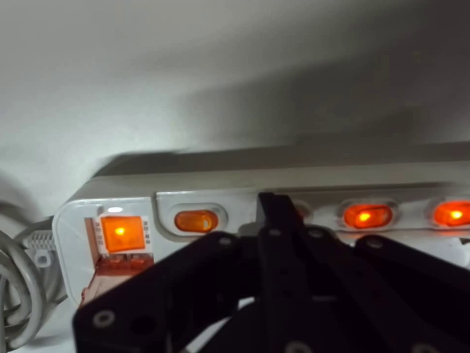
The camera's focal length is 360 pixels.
Does a 0.01 m opening suffice to grasp the square orange switch across its width?
nope

